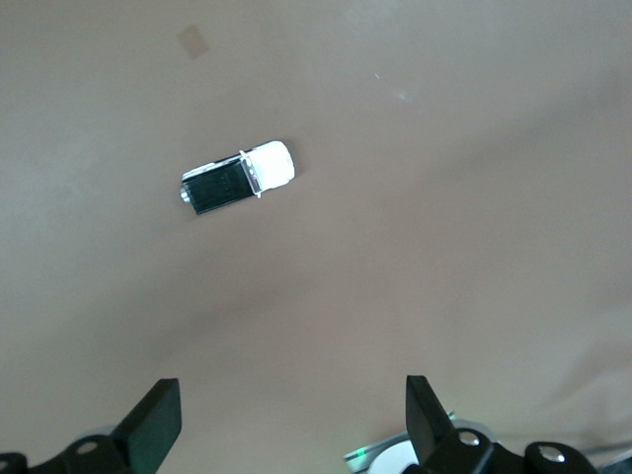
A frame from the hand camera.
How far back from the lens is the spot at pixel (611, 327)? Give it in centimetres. about 60.0 centimetres
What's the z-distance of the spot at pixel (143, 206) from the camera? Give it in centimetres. about 47.5 centimetres
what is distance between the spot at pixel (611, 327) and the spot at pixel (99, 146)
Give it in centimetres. about 77.8 centimetres
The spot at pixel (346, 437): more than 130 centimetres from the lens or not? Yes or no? no
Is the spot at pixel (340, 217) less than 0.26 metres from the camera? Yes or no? no
